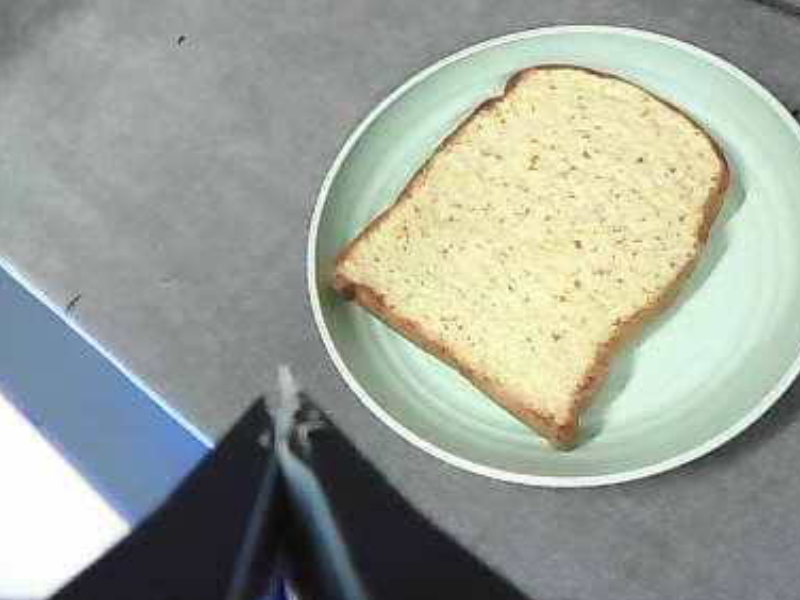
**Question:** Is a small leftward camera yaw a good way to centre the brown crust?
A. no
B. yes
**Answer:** A. no

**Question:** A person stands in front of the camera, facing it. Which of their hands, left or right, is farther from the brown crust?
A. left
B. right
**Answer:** B. right

